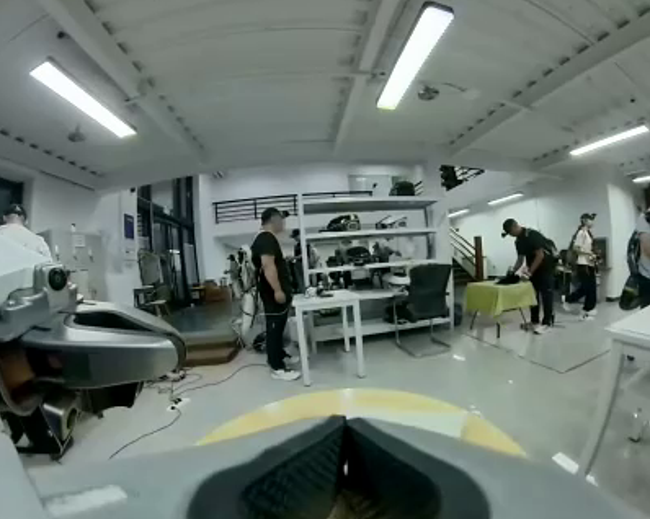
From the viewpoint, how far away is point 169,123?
2.387 meters

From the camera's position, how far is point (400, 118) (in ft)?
10.283

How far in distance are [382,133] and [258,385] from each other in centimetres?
371.3

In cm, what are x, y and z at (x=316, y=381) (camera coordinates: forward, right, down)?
(212.9, -9.5, 113.1)

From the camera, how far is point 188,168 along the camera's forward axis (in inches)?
139.95

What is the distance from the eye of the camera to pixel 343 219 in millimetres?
3209

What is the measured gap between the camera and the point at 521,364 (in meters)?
1.830

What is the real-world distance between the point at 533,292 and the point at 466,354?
1426mm

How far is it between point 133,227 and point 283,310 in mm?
4067

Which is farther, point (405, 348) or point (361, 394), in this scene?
point (405, 348)

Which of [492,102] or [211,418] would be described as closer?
[211,418]

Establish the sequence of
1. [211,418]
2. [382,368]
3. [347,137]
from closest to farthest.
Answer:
1. [211,418]
2. [382,368]
3. [347,137]

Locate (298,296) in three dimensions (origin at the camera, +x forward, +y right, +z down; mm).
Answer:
(2584, -287, 384)

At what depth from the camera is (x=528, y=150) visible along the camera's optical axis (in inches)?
144.46

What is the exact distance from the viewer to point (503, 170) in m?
4.048

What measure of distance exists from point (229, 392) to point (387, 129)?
3.895 m

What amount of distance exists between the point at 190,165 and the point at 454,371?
4427 millimetres

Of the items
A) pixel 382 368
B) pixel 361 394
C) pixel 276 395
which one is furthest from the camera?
pixel 382 368

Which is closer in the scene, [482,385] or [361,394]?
[361,394]

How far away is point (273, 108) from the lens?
9.189 feet

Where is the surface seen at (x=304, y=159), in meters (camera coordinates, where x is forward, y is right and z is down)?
(3.771, -0.322, -1.557)

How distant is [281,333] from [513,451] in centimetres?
225.8

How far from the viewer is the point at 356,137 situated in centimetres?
366.1
